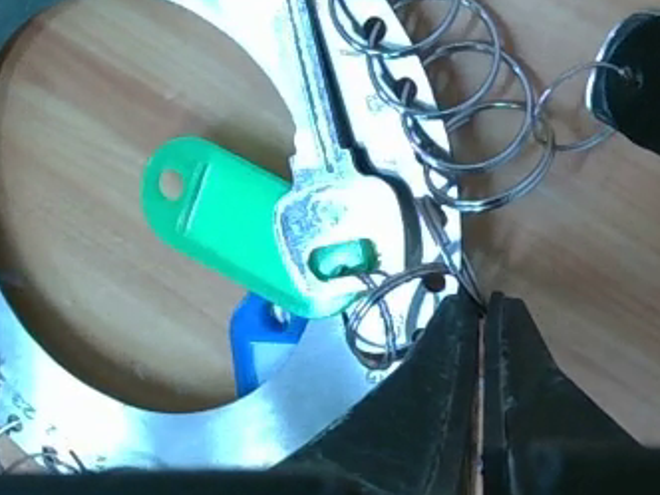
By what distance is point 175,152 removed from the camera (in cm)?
16.9

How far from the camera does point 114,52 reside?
0.179 meters

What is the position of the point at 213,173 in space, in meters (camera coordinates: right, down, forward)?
(-0.021, -0.014, 0.165)

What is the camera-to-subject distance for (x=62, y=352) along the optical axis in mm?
210

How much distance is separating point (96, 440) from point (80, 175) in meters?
0.059

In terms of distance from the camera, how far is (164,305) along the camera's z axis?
19.4 cm

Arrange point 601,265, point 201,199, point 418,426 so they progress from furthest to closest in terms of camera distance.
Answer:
point 201,199
point 601,265
point 418,426

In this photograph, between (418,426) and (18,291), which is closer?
(418,426)

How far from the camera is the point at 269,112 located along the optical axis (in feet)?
0.546

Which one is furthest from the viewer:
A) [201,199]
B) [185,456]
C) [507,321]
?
[185,456]

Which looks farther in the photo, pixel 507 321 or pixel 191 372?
pixel 191 372

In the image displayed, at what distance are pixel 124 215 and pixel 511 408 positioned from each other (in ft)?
0.392

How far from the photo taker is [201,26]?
0.552ft

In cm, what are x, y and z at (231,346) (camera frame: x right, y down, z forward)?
(-2.0, 2.1, 18.8)

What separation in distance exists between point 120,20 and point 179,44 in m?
0.014

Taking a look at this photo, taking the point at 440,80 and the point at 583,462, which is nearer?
the point at 583,462

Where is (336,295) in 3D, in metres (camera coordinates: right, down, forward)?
(0.002, 0.009, 0.157)

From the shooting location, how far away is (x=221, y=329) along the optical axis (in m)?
0.188

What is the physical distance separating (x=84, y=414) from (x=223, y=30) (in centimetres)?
9.5

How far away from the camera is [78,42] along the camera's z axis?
0.599 ft

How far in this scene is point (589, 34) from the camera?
0.441ft

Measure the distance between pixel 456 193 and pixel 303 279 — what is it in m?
0.032

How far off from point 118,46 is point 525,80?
0.084 meters
